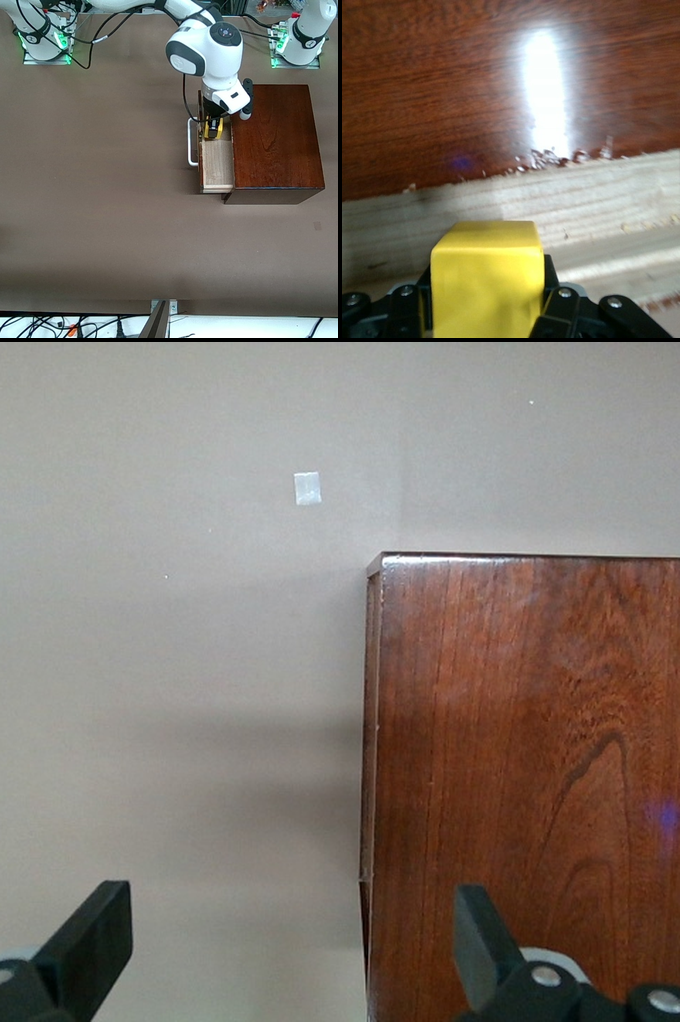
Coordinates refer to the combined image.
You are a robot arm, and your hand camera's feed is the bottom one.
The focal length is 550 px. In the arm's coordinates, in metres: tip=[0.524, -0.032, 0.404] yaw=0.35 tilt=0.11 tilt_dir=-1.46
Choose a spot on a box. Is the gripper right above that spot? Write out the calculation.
Box: pixel (566, 767)
Spot straight below the gripper: (329, 673)
Offset right in the image: about 0.162 m
Offset up in the image: about -0.031 m
Image right, in the arm's axes = (cos(yaw), sin(yaw)) = (cos(0.35), sin(0.35)) = (0.939, 0.343)
Image up, in the arm's axes = (-sin(yaw), cos(yaw)) = (-0.343, 0.939)
Move = offset right * image right + offset up * image up = 0.162 * (0.939, 0.343) + (-0.031) * (-0.343, 0.939) = (0.163, 0.026) m
Target = tip + move = (0.524, -0.032) + (0.163, 0.026) = (0.687, -0.006) m
Length of the move = sqrt(0.163^2 + 0.026^2) = 0.165 m
Lined up (within 0.02 m)? 0.165 >= 0.02, so no
